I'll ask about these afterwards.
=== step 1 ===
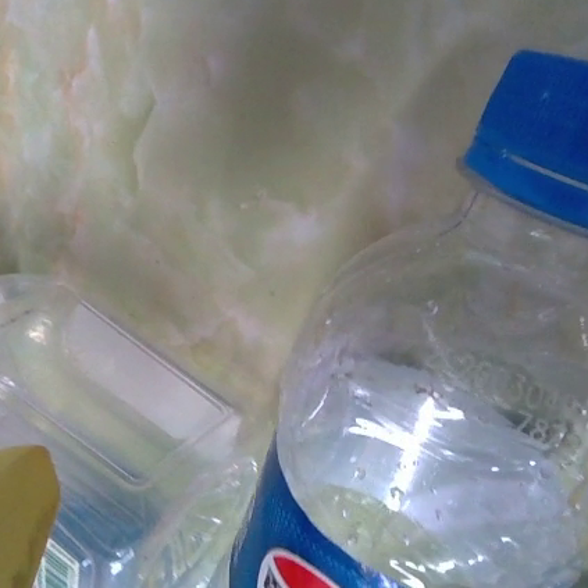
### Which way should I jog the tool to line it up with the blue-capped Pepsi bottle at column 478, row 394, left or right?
right

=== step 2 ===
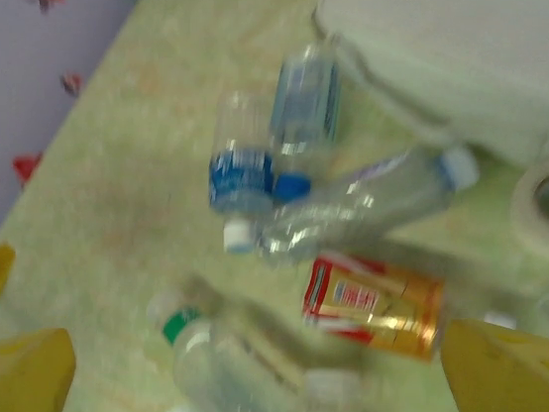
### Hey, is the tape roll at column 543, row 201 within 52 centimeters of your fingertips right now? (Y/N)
Y

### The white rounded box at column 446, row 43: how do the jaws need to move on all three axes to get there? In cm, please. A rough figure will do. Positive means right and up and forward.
[+14, +5, +22]

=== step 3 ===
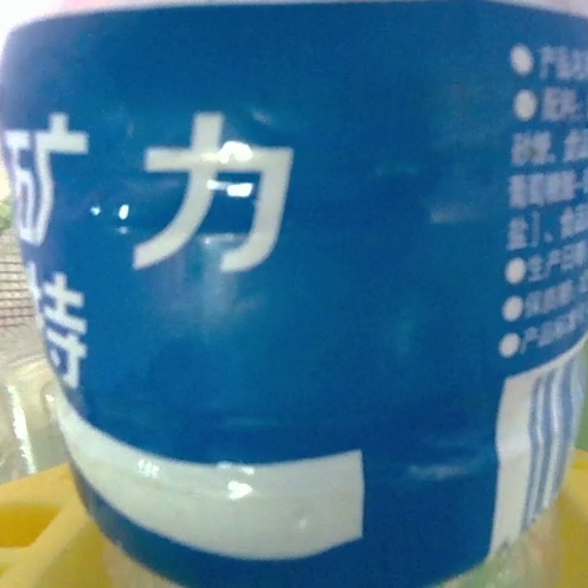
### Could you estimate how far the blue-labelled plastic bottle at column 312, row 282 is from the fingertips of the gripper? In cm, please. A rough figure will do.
5

